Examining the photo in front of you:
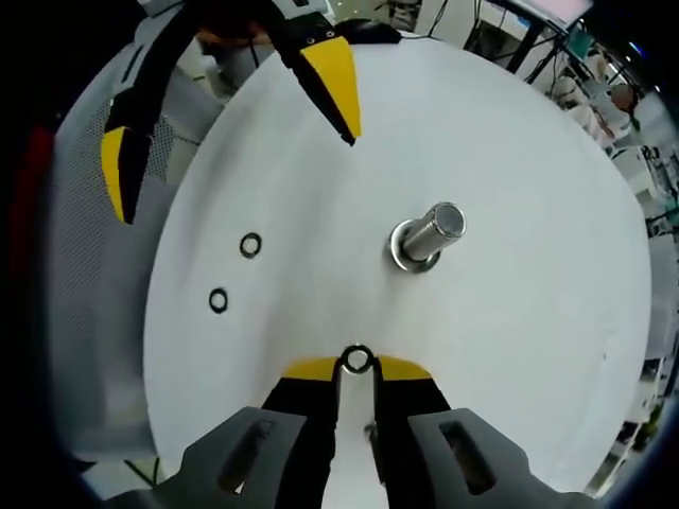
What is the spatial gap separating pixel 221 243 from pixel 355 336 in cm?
12.5

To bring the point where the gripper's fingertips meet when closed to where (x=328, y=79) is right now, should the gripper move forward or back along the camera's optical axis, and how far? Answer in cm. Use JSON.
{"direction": "back", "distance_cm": 5.8}

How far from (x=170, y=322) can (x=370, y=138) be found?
0.24m

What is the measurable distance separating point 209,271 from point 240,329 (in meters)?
0.05

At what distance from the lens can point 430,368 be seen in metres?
0.14

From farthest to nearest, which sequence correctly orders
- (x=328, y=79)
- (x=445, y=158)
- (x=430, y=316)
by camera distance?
(x=445, y=158)
(x=430, y=316)
(x=328, y=79)

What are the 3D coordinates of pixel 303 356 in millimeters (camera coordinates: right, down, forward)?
(-30, 68, 146)

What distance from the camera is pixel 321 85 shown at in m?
0.07

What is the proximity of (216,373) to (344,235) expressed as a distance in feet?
0.49

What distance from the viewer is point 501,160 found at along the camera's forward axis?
0.582 ft

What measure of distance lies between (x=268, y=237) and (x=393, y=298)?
0.329 feet

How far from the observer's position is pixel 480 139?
0.18m

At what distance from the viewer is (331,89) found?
7.0cm

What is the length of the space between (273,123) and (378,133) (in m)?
0.10

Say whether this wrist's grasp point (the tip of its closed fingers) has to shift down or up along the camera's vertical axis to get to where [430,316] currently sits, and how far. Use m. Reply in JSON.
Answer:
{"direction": "up", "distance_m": 0.021}

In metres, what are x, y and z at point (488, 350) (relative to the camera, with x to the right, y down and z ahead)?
(0.115, 0.074, 0.146)

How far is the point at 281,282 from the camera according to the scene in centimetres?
15.4

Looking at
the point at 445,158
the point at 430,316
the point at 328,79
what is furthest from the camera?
the point at 445,158

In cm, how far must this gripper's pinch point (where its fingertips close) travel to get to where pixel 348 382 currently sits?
3.0

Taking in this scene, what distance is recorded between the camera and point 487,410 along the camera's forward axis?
5.36 inches

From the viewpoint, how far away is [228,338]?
0.480ft

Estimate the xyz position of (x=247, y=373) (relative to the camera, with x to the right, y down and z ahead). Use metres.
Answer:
(-0.074, 0.085, 0.142)

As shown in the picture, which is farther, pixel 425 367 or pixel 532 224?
pixel 532 224

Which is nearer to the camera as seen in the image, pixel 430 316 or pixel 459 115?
pixel 430 316

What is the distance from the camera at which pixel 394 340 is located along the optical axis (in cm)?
14.8

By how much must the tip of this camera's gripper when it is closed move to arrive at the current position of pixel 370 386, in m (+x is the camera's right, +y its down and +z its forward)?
(0.013, 0.029, 0.017)

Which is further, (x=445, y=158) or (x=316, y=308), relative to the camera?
(x=445, y=158)
